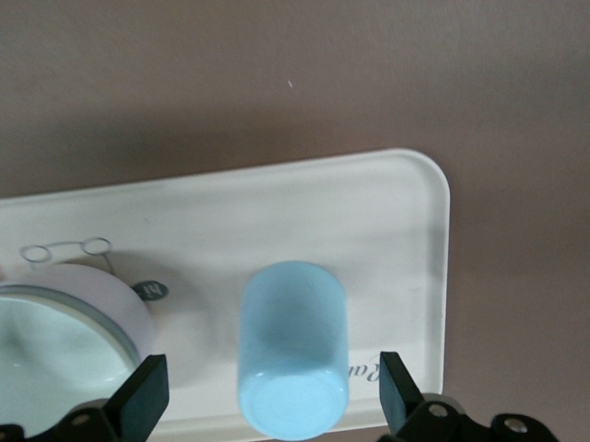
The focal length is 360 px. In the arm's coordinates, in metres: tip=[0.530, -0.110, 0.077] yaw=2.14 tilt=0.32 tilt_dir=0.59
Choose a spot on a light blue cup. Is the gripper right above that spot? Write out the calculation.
Light blue cup: pixel (293, 336)
Going straight down, the gripper lands at: (277, 334)
Gap right in the image ≈ 0.009 m
Gap up in the image ≈ -0.002 m
Image right, in the arm's axes = (cos(yaw), sin(yaw)) = (cos(2.14), sin(2.14)) = (-0.539, 0.842)
Image up, in the arm's axes = (-sin(yaw), cos(yaw)) = (-0.842, -0.539)
Move = gap right × image right + gap up × image up = 0.009 × (-0.539, 0.842) + (-0.002) × (-0.842, -0.539) = (-0.003, 0.009) m
Goal = tip + move = (0.530, -0.110) + (-0.003, 0.009) = (0.527, -0.101) m
Length of the move = √((-0.003)² + 0.009²) = 0.009 m
Lined up (within 0.02 m)? 0.009 < 0.02, so yes
